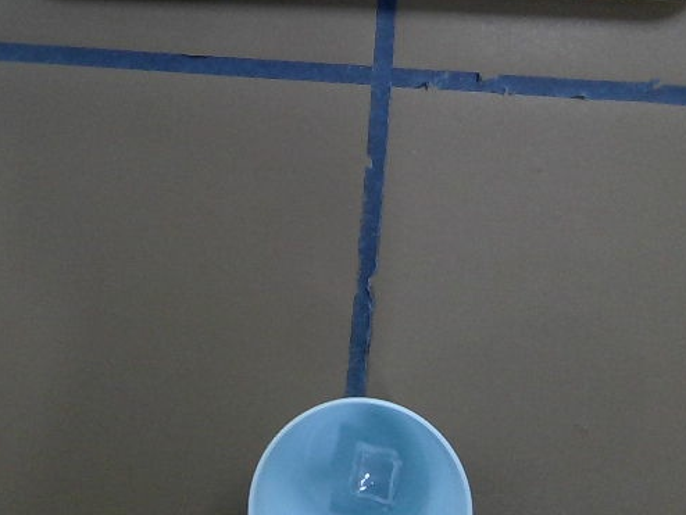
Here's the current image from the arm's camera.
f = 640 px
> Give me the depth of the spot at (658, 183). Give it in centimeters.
about 31 centimeters
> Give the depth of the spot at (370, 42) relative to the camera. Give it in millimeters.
about 323 millimeters
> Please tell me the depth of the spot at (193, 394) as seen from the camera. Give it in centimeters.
about 31 centimeters
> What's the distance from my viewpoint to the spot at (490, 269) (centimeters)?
about 31 centimeters
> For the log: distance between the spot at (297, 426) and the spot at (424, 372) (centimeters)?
about 9 centimeters
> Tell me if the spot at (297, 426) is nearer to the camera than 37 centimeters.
yes
